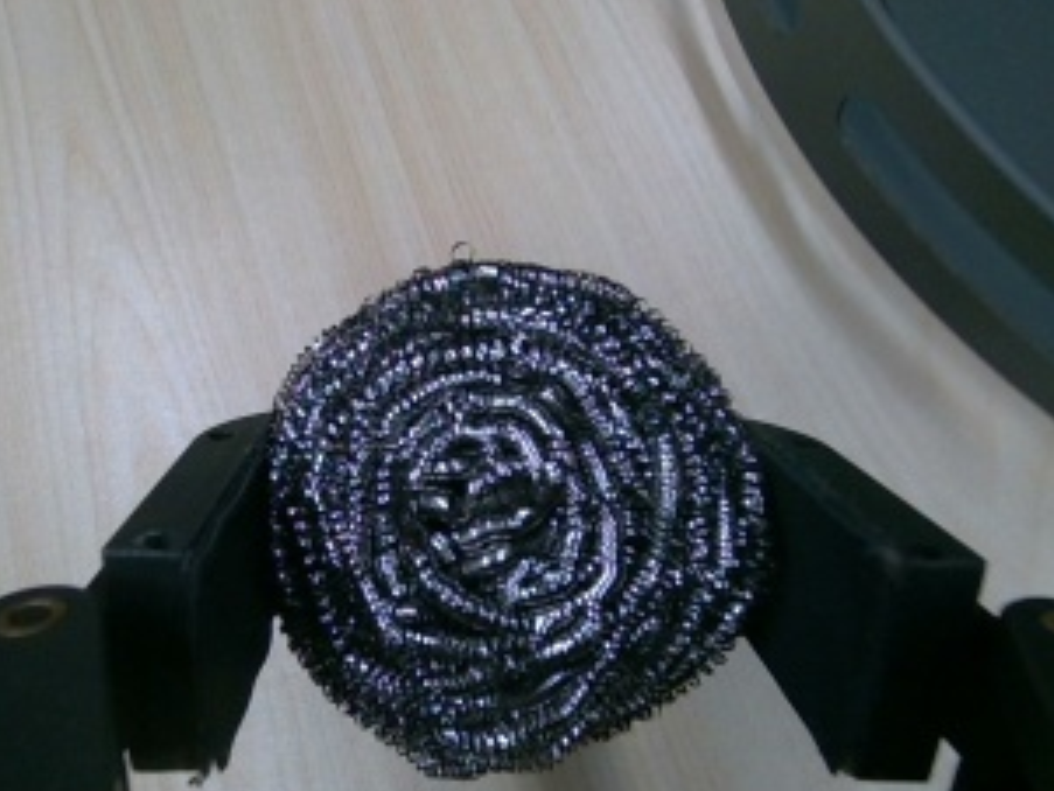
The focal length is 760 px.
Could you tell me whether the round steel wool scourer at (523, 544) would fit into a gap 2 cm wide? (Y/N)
N.

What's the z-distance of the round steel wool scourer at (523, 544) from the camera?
7.0 cm.

